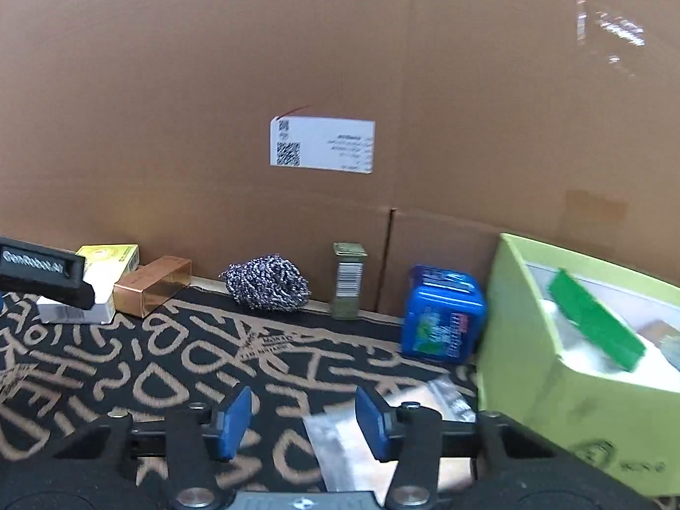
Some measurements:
Question: To swap the places of the steel wool scourer at [266, 282] and the blue cube-shaped package at [445, 319], which way in the image must the steel wool scourer at [266, 282] move, right or left?
A) left
B) right
Answer: B

Question: Turning the photo upside down by flipping it top to bottom, on which side would the lime-green open box at [552, 412] appear, left or right?
A) left
B) right
Answer: B

Question: If the wrist rolled 180 degrees so the camera is upside down, would the blue cube-shaped package at [445, 319] show up to the right or left of the steel wool scourer at [266, 282]?
A) left
B) right
Answer: A

Question: Tapping the lime-green open box at [552, 412] on its right edge sends it which way, toward the centre or away from the centre of the image?
A) toward the centre
B) away from the centre
Answer: A

